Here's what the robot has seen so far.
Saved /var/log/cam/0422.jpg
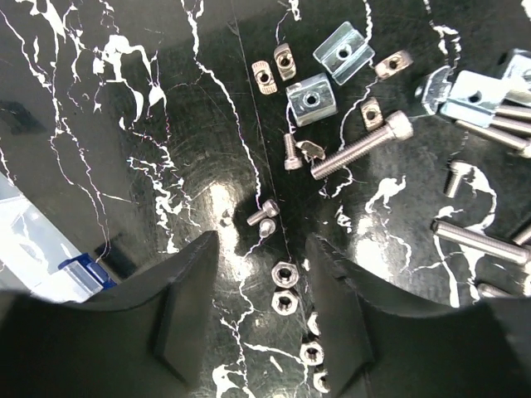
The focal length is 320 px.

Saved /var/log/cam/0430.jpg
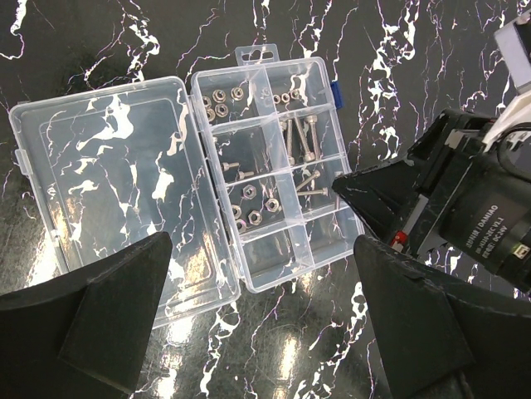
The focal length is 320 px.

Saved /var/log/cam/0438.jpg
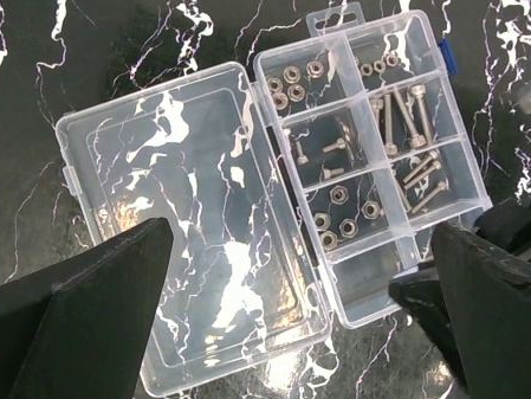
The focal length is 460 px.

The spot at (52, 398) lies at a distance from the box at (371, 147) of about 28.0 cm.
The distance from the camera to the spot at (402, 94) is 35.6 cm.
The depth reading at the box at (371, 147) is 33.1 cm.
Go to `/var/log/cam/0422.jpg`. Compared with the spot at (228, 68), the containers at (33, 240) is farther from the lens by 3.6 cm.
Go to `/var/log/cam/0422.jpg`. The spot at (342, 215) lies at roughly 16.3 cm from the camera.
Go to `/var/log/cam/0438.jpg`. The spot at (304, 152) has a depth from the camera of 34.8 cm.
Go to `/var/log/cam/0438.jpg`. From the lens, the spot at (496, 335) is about 10.0 cm away.
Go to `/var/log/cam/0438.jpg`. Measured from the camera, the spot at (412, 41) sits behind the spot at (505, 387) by 25.5 cm.
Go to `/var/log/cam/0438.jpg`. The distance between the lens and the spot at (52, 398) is 8.6 cm.
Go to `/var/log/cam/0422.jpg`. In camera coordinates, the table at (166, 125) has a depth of 16.6 cm.
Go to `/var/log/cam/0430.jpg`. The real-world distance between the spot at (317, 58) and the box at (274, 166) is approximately 11.5 cm.
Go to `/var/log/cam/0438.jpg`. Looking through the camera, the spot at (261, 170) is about 34.5 cm away.
